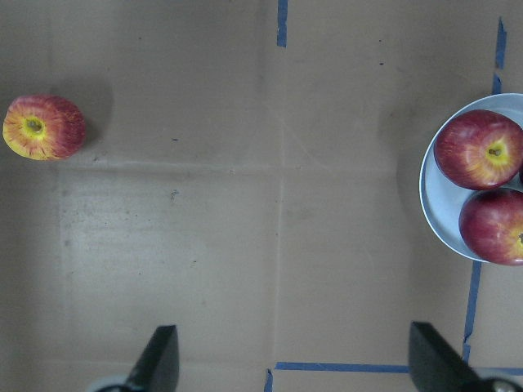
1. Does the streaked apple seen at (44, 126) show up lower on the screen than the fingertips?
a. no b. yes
a
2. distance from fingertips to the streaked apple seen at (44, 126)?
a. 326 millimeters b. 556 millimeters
a
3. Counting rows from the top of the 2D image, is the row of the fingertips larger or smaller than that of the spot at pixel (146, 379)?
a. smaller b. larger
a
